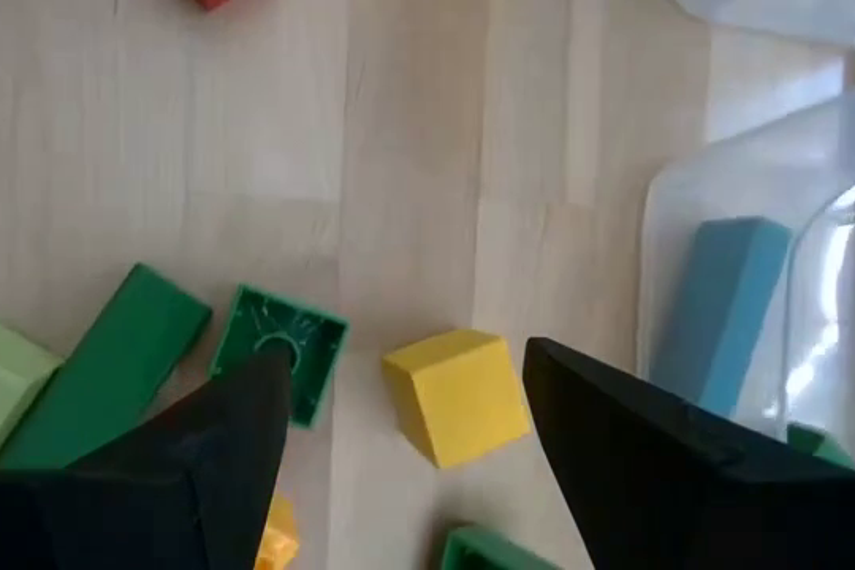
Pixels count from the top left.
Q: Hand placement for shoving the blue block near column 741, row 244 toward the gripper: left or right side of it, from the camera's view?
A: Right.
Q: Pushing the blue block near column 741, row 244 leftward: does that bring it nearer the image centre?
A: Yes.
